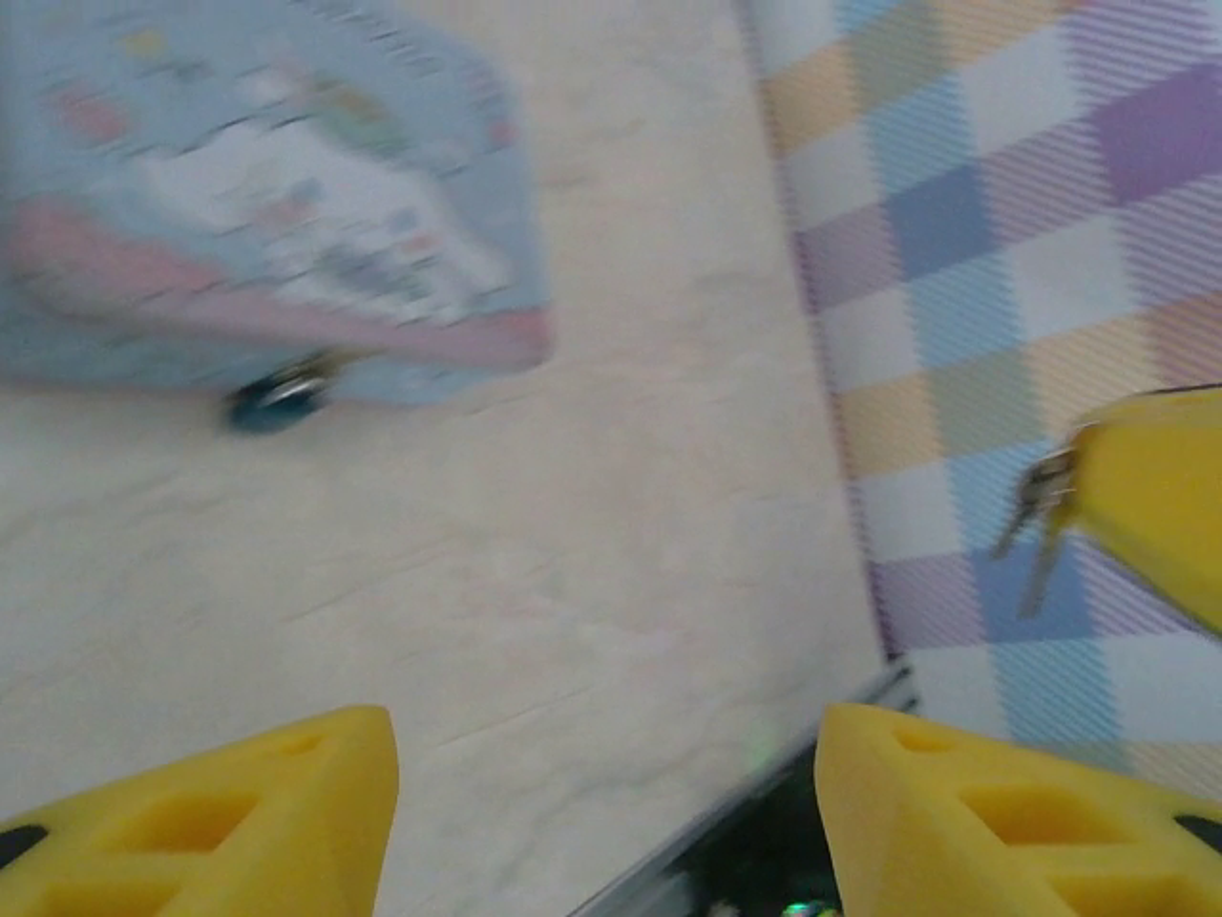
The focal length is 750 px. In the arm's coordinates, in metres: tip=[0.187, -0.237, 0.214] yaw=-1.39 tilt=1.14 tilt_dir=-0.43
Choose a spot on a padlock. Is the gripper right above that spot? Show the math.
Padlock: at (283, 394)
Where the gripper would land: (52, 757)
Gap right in the picture ≈ 0.029 m
Gap up in the picture ≈ 0.112 m
Picture right, in the arm's axes = (cos(yaw), sin(yaw)) = (cos(-1.39), sin(-1.39)) = (0.180, -0.984)
Picture up, in the arm's axes = (-sin(yaw), cos(yaw)) = (0.984, 0.180)
Move = gap right × picture right + gap up × picture up = 0.029 × (0.180, -0.984) + 0.112 × (0.984, 0.180) = (0.115, -0.008) m
New position = tip + move = (0.187, -0.237) + (0.115, -0.008) = (0.302, -0.245) m
Distance to move = √(0.115² + (-0.008)²) = 0.115 m
Lined up (within 0.02 m)? 0.115 ≥ 0.02, so no
